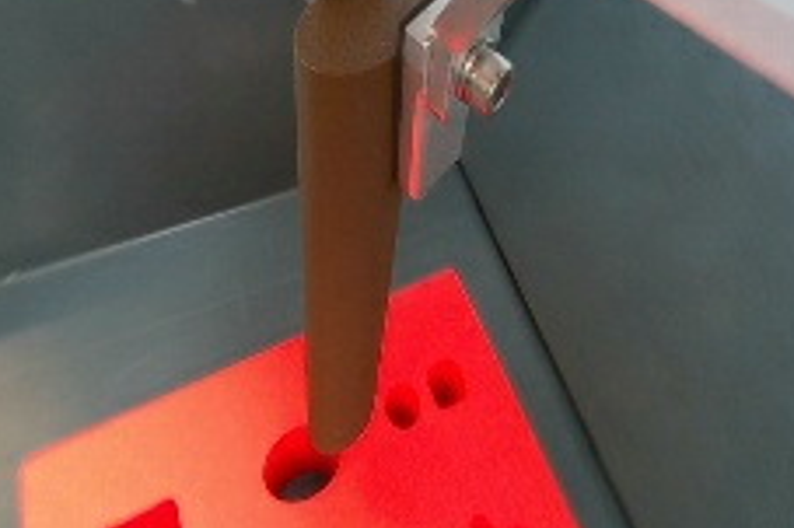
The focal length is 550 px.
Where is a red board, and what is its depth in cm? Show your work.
Location: (449, 477)
Edge pixels: (22, 473), (550, 473)
Size in pixels = 550 − 22 = 528 px
Physical size ≈ 24.4 cm
Depth = focal length × physical size ÷ size in pixels = 550 × 24.4 ÷ 528 = 25.4 cm
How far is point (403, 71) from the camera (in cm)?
12.5
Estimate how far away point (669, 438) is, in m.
0.289
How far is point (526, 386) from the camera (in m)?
0.336
